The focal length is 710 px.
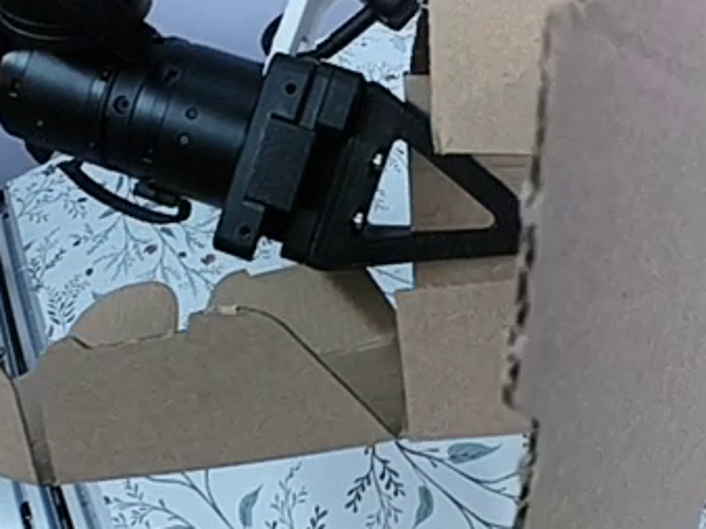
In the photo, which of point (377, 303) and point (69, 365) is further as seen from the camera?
point (377, 303)

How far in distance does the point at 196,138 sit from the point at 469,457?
0.886 ft

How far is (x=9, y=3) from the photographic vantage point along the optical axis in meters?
0.203

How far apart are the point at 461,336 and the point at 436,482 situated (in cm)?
27.4

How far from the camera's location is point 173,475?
1.410 ft

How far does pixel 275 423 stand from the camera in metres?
0.164

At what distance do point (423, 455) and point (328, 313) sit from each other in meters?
0.188

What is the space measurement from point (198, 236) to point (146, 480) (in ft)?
0.733

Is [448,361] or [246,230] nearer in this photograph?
[448,361]

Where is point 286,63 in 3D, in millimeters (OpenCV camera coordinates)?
(-20, -61, 208)

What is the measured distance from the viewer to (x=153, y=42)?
24.1 cm

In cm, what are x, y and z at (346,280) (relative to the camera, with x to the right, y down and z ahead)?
(-0.2, 0.6, 27.4)

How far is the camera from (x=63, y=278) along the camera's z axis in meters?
0.573

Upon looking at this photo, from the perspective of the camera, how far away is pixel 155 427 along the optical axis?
164 millimetres

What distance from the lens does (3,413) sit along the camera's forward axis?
6.76 inches

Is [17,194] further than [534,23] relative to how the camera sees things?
Yes

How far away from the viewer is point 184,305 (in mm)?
532
